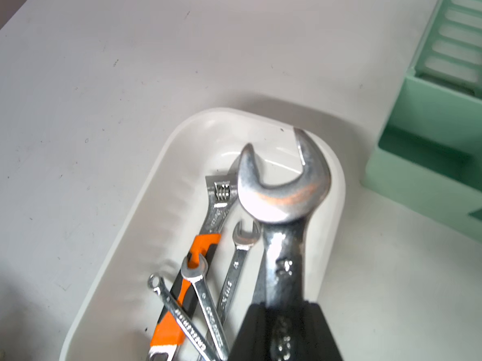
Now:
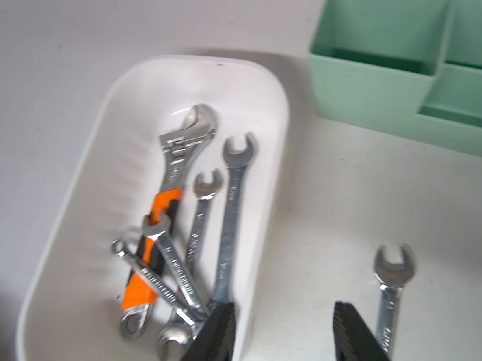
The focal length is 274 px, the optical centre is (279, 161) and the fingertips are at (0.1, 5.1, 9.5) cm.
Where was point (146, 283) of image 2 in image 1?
[178, 325]
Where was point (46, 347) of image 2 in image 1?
out of view
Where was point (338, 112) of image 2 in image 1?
[385, 189]
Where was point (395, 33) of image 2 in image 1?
[455, 129]
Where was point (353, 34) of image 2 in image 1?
[412, 119]
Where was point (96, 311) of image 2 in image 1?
[125, 342]
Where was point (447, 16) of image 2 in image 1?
out of view
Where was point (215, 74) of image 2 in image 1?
[273, 134]
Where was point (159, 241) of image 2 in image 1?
[196, 285]
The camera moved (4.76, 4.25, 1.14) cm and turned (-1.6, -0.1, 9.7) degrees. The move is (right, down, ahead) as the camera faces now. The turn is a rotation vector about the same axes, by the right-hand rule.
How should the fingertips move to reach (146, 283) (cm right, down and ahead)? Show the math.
In image 1: (178, 325)
Lens distortion: small
With the camera's turn undone = (178, 325) rotated by (1.6, 0.1, -9.7) degrees = (208, 329)
Disparity in x = 208 - 146 = 62 px
Pixels from centre = 208 - 279 = -71 px
Depth = (focal length × move right - pixels from centre × move ahead) / disparity = (274 × 4.76 - (-71) × 1.14) / 62 = (1304.24 - (-80.94)) / 62 = 1385.18 / 62 = 22.3 cm
Right of the camera ≈ -10.9 cm
Down from the camera ≈ 9.3 cm
Offset = (right, down, depth) - fingertips = (-10.9, 9.3, 22.3) - (0.1, 5.1, 9.5) = (-11.0, 4.2, 12.8) cm
Between the fingers? no
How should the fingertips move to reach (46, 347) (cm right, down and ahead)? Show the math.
In image 1: out of view, so can't triangulate
Depth ≈ 18.9 cm
Right of the camera ≈ -16.1 cm
Down from the camera ≈ 12.0 cm
Offset = (right, down, depth) - fingertips = (-16.1, 12.0, 18.9) - (0.1, 5.1, 9.5) = (-16.2, 6.9, 9.4) cm
Between the fingers? no
